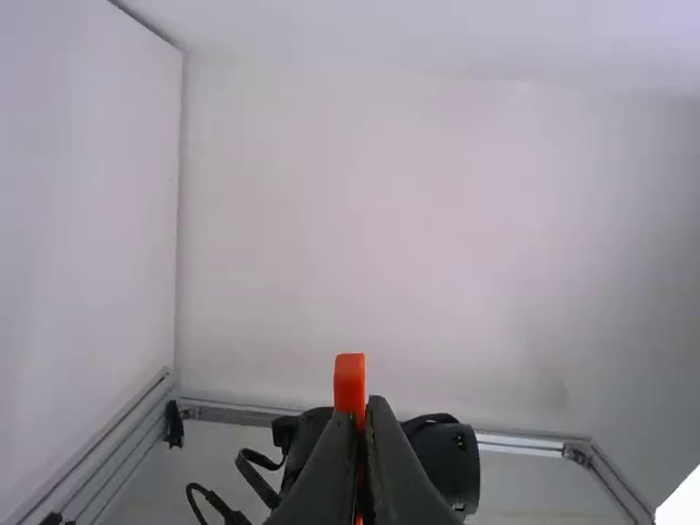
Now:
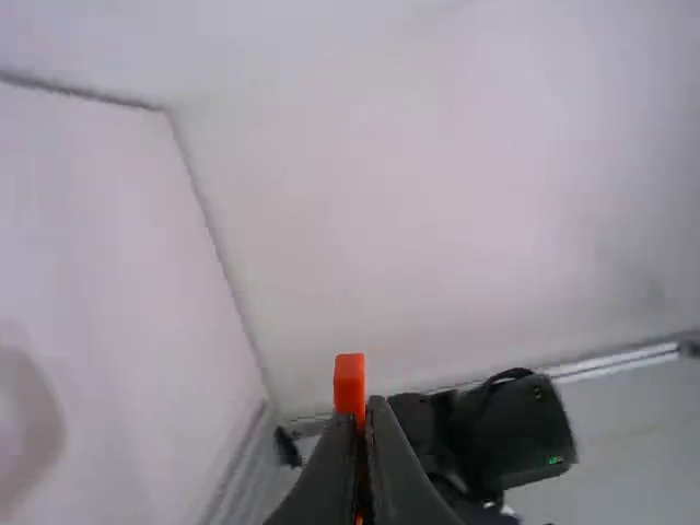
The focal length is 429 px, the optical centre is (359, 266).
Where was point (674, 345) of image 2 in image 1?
[560, 445]
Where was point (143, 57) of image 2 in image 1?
out of view
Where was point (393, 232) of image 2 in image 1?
[355, 254]
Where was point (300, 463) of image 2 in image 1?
[180, 444]
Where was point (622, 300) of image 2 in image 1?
[532, 390]
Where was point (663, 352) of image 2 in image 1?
[550, 448]
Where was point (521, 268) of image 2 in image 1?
[457, 330]
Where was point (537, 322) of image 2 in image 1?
[453, 384]
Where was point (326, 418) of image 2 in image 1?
[223, 408]
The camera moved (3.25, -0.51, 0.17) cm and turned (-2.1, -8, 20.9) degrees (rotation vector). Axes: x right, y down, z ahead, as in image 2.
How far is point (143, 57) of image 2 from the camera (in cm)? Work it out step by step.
Match in image 1: out of view, so can't triangulate
Estimated depth ~ 62.1 cm
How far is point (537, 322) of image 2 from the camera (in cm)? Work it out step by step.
Match in image 1: (453, 384)
Lens distortion: small
With the camera's turn undone = (453, 384) rotated by (2.1, 8, -20.9) degrees = (551, 319)
Parallax in x = 551 - 537 = 14 px
Pixels from centre = 551 - 359 = 192 px
Depth = (focal length * move right - pixels from centre * move ahead) / parallax = (429 * 3.25 - 192 * 0.17) / 14 = (1394.25 - 32.64) / 14 = 1361.61 / 14 = 97.3 cm
